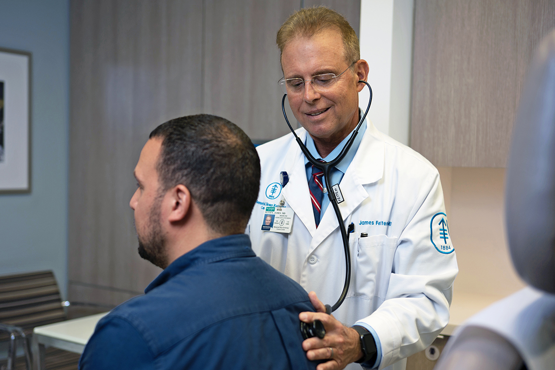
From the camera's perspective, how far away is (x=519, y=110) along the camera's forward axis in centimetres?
29

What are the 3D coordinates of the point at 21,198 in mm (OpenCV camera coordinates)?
(-1688, 90, 3213)

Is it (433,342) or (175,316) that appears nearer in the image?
(175,316)

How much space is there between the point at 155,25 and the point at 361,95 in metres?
1.74

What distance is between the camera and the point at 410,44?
1.91 metres

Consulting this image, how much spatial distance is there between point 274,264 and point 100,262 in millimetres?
2245

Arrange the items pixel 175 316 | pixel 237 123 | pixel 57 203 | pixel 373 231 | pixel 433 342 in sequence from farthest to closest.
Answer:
pixel 57 203, pixel 237 123, pixel 433 342, pixel 373 231, pixel 175 316

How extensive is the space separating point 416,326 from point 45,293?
250 centimetres

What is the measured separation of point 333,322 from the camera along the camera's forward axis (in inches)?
35.5

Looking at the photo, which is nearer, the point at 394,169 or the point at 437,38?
the point at 394,169

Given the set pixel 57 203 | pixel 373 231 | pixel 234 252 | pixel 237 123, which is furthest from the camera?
pixel 57 203

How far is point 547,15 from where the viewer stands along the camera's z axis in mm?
1694

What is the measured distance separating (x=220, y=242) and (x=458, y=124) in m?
1.32

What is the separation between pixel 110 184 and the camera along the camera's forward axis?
3225 mm

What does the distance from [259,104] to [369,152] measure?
1.37m

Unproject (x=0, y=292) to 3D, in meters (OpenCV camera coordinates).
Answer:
(-1.55, 0.60, 2.74)

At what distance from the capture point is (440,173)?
2078 mm

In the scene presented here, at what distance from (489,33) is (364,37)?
45 centimetres

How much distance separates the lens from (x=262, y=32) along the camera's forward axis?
8.51 ft

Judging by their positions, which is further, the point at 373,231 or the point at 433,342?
the point at 433,342

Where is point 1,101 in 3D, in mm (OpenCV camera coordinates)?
(-1758, -531, 3100)

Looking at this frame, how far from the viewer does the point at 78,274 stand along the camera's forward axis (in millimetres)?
3418

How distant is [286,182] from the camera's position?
1.41 meters
